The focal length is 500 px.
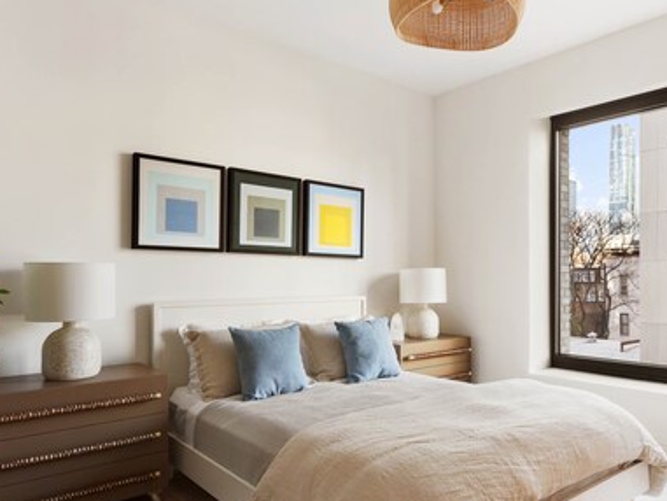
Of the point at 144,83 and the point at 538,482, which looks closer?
the point at 538,482

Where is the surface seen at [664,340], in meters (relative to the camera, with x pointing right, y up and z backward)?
(2.39, -0.65, -3.43)

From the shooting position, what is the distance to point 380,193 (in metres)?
4.28

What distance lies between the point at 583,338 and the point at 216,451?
115 inches

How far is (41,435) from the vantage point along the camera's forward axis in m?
2.28

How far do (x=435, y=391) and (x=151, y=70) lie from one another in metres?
2.51

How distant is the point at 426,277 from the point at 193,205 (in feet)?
6.01

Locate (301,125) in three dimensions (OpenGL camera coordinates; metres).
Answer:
(-0.22, 0.91, -3.82)

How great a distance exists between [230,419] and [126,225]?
135 centimetres

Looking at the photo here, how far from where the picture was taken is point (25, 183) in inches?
109

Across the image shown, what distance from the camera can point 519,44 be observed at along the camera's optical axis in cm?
360

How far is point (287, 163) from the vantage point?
3720 mm

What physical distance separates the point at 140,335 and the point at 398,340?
5.86 feet

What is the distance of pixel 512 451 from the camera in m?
1.72

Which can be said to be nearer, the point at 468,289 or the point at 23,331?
the point at 23,331

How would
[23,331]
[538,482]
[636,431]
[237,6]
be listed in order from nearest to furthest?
1. [538,482]
2. [636,431]
3. [23,331]
4. [237,6]

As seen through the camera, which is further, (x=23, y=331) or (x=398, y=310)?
(x=398, y=310)

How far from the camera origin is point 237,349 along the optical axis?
110 inches

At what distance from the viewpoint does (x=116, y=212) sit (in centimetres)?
303

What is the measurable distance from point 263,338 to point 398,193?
6.91 ft

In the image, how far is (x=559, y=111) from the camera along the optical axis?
12.3 feet

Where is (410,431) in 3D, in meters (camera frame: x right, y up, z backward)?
(0.30, -0.70, -1.88)

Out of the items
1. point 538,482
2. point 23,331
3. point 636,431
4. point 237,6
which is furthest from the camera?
point 237,6
